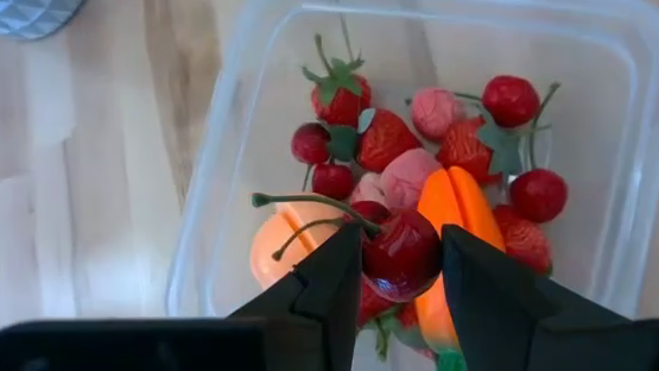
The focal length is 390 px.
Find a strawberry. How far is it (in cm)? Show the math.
Position in the image: (388, 139)
Endpoints: (358, 151), (403, 121)
Size in the image = √((403 - 358)² + (151 - 121)²) = 54 px
Physical size ≈ 2.5 cm
Depth = focal length · physical size / size in the image = 390 · 2.5 / 54 = 18.1 cm
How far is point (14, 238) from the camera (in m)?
0.297
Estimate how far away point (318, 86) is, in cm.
18.9
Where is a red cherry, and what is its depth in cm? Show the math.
Position in the image: (538, 187)
Endpoints: (509, 195), (566, 195)
Size in the image = 566 - 509 = 57 px
Physical size ≈ 2.4 cm
Depth = focal length · physical size / size in the image = 390 · 2.4 / 57 = 16.4 cm
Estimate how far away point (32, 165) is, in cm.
30.6
